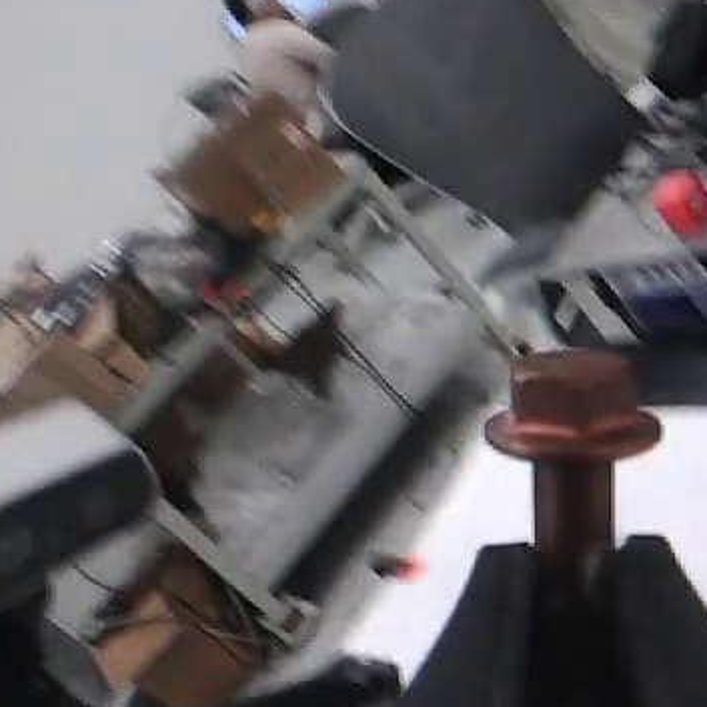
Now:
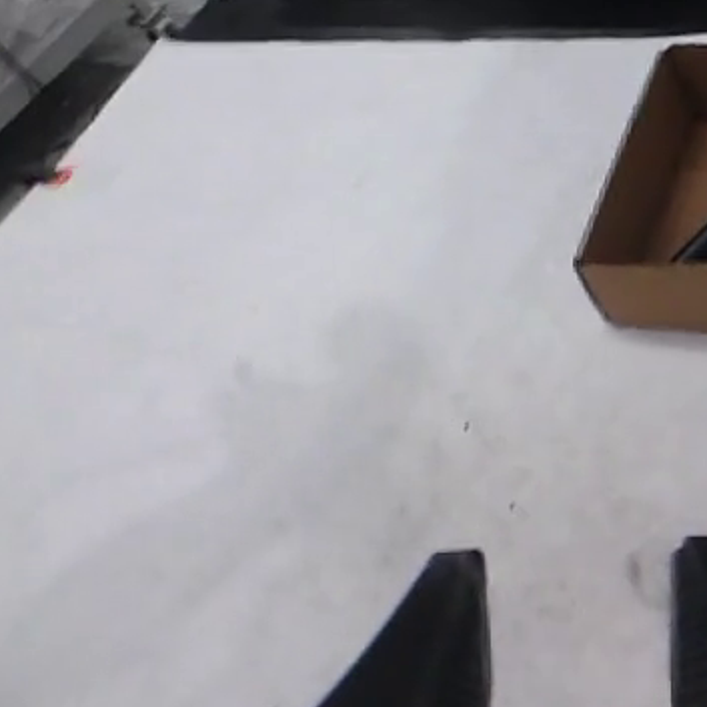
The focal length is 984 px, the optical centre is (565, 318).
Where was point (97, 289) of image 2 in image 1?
out of view
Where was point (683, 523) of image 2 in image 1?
out of view
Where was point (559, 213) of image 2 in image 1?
out of view
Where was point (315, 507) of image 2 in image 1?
out of view
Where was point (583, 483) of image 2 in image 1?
out of view
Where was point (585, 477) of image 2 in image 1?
out of view
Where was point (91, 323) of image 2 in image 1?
out of view
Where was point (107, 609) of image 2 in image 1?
out of view
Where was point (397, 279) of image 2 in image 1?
out of view
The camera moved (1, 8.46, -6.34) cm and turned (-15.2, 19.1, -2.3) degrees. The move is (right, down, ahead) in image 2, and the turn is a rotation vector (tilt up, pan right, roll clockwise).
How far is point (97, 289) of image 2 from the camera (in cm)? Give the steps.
In image 1: out of view, so can't triangulate
Depth ≈ 64.4 cm
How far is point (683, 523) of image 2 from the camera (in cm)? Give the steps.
In image 1: out of view, so can't triangulate
Depth ≈ 39.5 cm
